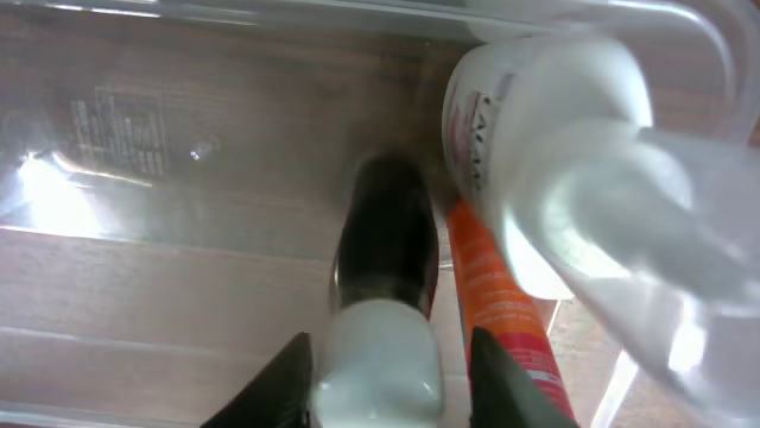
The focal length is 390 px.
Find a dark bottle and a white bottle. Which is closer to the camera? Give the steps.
Dark bottle: at (382, 243), depth ~ 11.6 cm
White bottle: at (536, 142), depth ~ 7.7 cm
Depths: 7.7 < 11.6
Closer to the camera: white bottle
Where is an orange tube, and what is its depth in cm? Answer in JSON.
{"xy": [499, 296], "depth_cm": 13.1}
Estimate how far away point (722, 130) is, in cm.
17.5
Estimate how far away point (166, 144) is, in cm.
18.6
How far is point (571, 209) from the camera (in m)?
0.065
